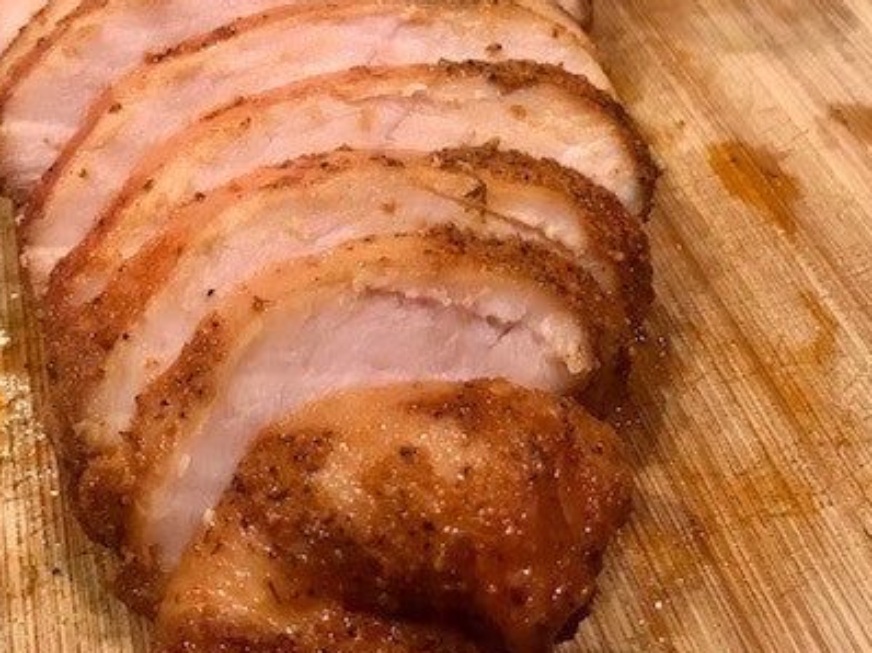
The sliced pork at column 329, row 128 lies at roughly 15.4 inches from the camera.
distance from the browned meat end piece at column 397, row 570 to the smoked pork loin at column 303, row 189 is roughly 2.7 inches
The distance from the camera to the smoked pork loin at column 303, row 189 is 14.6 inches.
